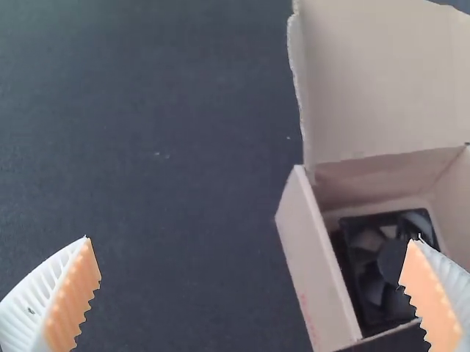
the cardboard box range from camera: 27.8 centimetres
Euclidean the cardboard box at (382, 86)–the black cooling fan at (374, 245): 14.1 centimetres
